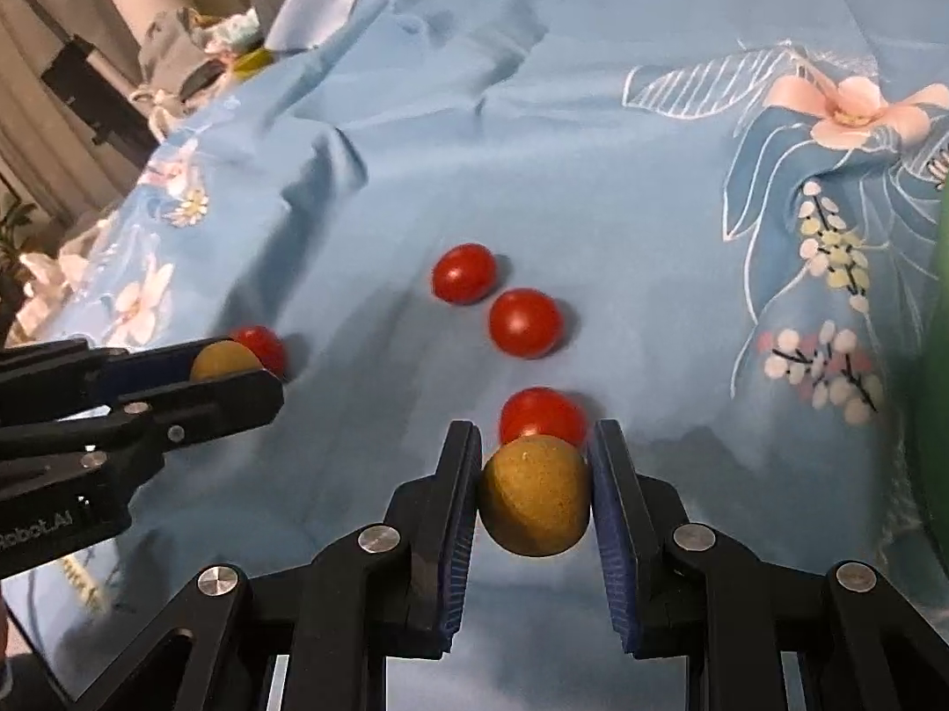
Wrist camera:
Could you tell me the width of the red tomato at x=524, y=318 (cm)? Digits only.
2.8
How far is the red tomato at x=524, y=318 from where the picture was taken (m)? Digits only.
0.201
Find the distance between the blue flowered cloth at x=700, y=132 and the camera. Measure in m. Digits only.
0.257
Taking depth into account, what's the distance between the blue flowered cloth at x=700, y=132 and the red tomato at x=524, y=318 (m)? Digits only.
0.139
